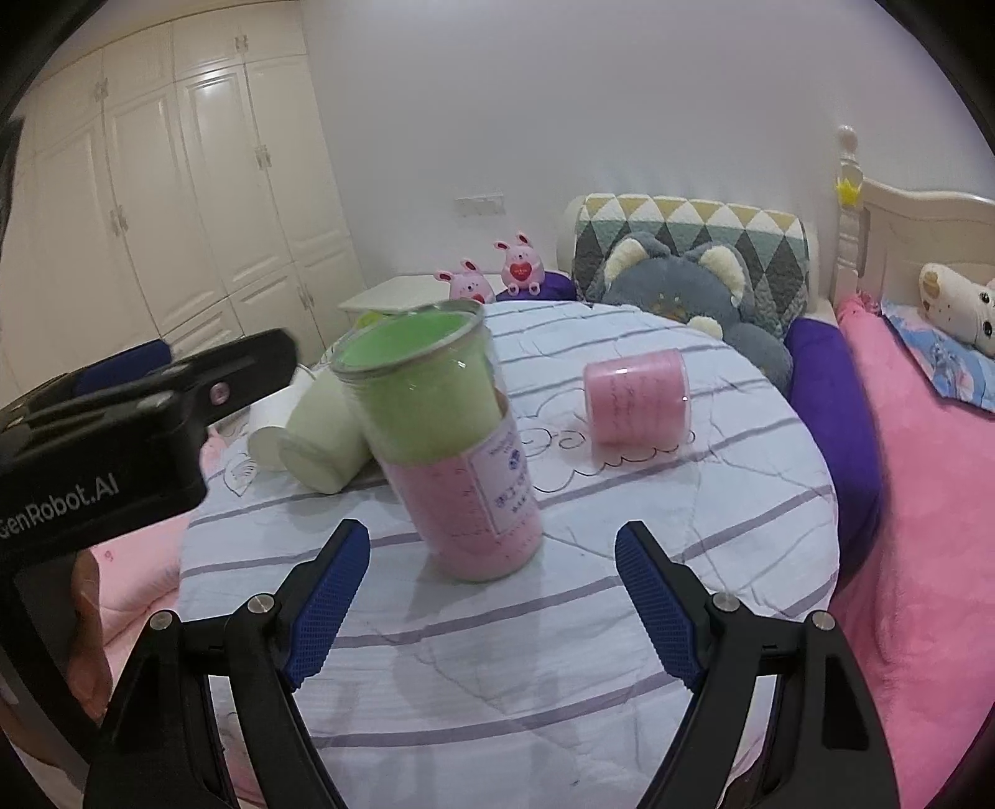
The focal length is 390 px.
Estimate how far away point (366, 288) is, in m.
2.059
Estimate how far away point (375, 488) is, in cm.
27.0
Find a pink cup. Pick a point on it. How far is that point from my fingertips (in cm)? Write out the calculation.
Where the fingertips would meet: pixel (494, 531), depth: about 12.9 cm
Pink cup: pixel (637, 397), depth: about 22.9 cm
Forward = object depth - fingertip depth = 22.9 - 12.9 = 10.0 cm
Right of the fingertips: about 9.1 cm
Down from the fingertips: about -5.4 cm
Straight-line distance = sqrt(forward^2 + right^2 + down^2) = sqrt(10.0^2 + 9.1^2 + (-5.4)^2) = 14.6 cm
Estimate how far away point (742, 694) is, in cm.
4.4
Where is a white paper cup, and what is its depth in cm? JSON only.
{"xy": [271, 414], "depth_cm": 28.3}
